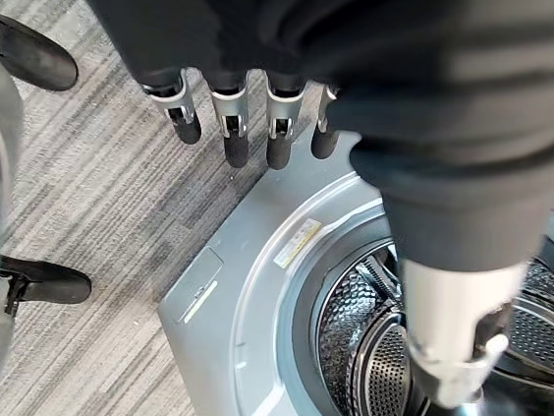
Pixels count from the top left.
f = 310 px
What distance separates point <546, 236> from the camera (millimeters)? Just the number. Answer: 295
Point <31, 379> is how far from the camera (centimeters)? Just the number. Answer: 54.3
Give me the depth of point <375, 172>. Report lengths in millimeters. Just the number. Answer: 63
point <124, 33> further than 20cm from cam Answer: no
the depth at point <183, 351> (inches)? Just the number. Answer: 19.3
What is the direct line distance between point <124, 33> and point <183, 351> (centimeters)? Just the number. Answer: 51.3
